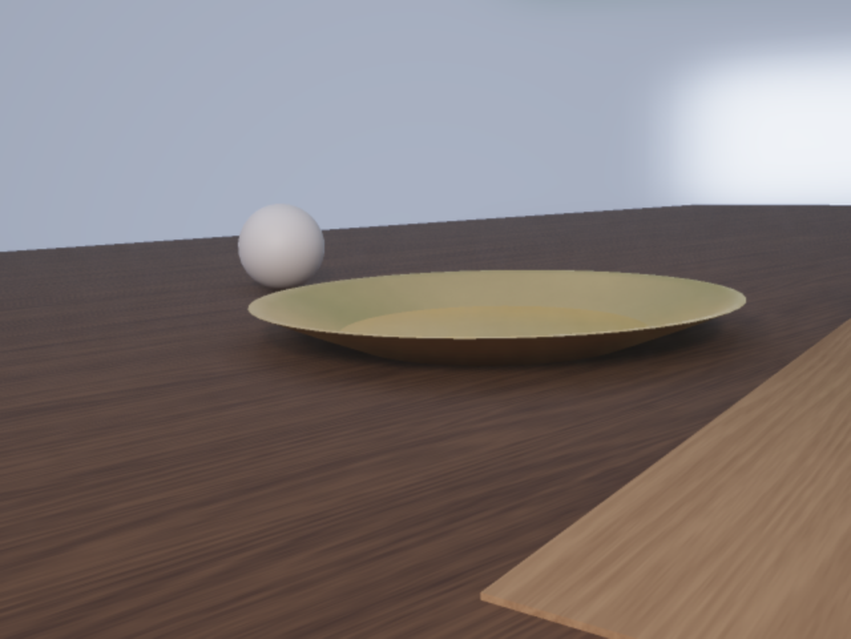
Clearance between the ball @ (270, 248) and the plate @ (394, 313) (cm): 8.4
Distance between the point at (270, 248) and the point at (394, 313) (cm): 12.2
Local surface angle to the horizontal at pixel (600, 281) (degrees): 24
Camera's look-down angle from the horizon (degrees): 9
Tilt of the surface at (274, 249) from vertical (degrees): 1
